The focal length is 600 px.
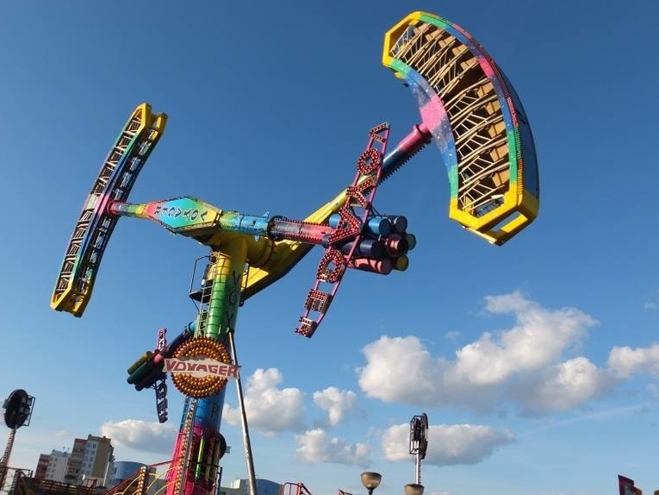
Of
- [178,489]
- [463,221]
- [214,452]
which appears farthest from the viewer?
[214,452]

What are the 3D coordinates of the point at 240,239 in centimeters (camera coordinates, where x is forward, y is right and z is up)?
(3306, -486, 45)

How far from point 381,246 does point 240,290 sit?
396 inches

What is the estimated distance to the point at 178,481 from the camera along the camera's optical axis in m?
17.1

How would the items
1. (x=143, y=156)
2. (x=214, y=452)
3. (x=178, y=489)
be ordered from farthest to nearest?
(x=143, y=156) > (x=214, y=452) > (x=178, y=489)

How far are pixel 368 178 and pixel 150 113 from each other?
778 inches

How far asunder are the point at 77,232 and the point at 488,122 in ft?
93.2

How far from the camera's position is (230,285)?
103 ft

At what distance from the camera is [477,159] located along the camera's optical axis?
2466cm

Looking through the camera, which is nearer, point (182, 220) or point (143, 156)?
point (182, 220)

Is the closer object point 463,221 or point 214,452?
point 463,221

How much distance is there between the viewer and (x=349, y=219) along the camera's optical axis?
26.4m

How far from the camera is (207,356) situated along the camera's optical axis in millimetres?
20089

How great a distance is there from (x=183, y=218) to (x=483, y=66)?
17280 mm

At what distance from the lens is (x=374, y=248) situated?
83.3 ft

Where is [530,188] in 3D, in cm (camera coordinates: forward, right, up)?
(2240, 745, 219)

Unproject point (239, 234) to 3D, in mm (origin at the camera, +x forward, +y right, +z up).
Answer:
(33033, -4901, 683)

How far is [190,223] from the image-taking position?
32.0m

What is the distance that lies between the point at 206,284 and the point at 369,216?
11.3 meters

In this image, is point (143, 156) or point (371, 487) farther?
point (143, 156)

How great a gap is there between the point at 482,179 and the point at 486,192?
0.63m

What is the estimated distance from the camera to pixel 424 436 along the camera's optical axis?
2057 centimetres

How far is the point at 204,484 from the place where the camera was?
26.7 metres
